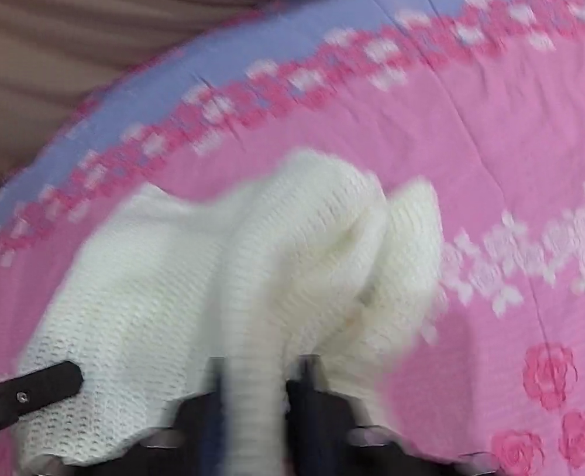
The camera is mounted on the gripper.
Query: From the viewpoint of this shot, is pixel column 482, row 158 under 400 mm away? (yes/no)
Result: Yes
Query: What's the length of the vector from pixel column 482, row 158 to pixel column 229, row 407, in millimeters? A rough figure will do. Reply in plain English.
Result: 239 mm
Query: How much distance separates the camera from pixel column 536, row 192, in millimeters? A rough figure will do. Reply in plain English.
Result: It's about 207 mm away.
Query: If I drew a straight line from pixel column 410, row 288 to pixel column 476, row 99, how long would it be, in millimeters? A rough figure will do. Reply in plain English.
Result: Looks like 215 mm.
